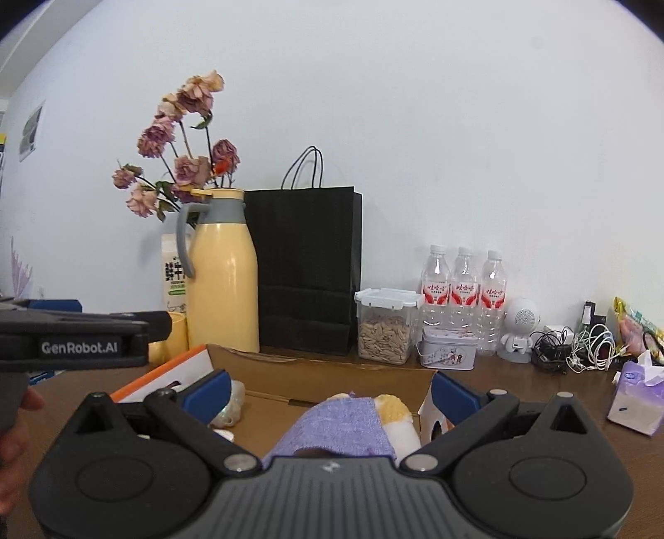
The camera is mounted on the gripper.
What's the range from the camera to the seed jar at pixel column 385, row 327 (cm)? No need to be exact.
56 cm
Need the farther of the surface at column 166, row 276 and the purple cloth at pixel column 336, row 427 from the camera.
the surface at column 166, row 276
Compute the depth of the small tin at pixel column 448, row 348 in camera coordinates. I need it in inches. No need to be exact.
21 in
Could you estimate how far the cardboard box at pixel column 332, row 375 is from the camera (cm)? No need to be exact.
39 cm
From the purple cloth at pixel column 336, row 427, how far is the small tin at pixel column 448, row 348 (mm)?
355 mm
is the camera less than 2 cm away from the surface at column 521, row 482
no
